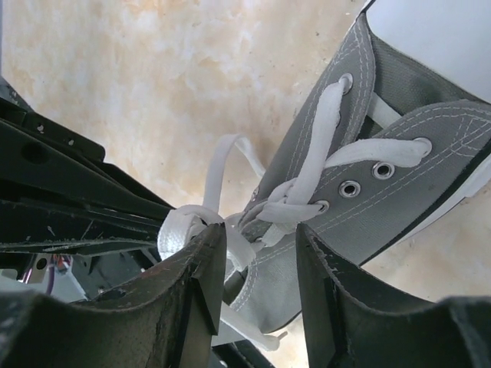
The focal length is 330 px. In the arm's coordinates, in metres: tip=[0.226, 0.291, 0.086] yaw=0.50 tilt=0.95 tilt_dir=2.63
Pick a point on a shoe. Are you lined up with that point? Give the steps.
Shoe: at (419, 115)
Where the gripper would land if lowered straight down: (266, 229)
Gap right in the picture ≈ 0.060 m
Gap up in the picture ≈ 0.050 m
Picture right, in the arm's axes = (cos(yaw), sin(yaw)) = (cos(0.50), sin(0.50)) = (0.878, 0.479)
Picture up, in the arm's axes = (-sin(yaw), cos(yaw)) = (-0.479, 0.878)
Move = gap right × picture right + gap up × picture up = 0.060 × (0.878, 0.479) + 0.050 × (-0.479, 0.878) = (0.029, 0.073) m
New position = tip + move = (0.226, 0.291) + (0.029, 0.073) = (0.255, 0.364) m
Length of the move = √(0.029² + 0.073²) = 0.079 m
Lined up (within 0.02 m)? 0.079 ≥ 0.02, so no
